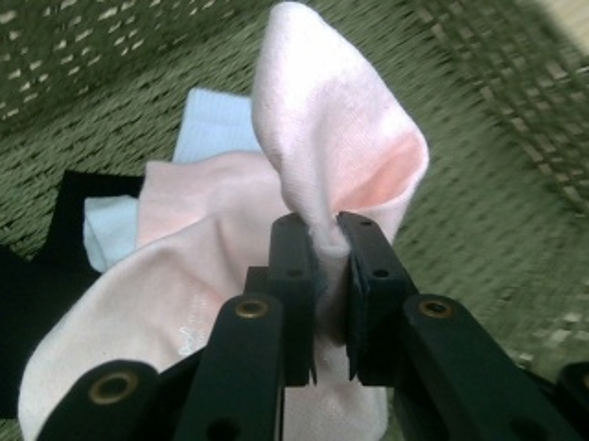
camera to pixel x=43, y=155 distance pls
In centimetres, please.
Pixel x=43, y=155 sits about 20.7 cm away.

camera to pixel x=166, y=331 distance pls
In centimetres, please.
Pixel x=166, y=331 sits about 16.0 cm away.

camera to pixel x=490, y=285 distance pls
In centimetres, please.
Pixel x=490, y=285 sits about 25.0 cm away.

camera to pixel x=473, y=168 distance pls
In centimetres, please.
Pixel x=473, y=168 sits about 26.7 cm away.

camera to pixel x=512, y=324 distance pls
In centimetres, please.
Pixel x=512, y=324 sits about 22.2 cm away.

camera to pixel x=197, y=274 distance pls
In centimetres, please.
Pixel x=197, y=274 sits about 16.3 cm away.

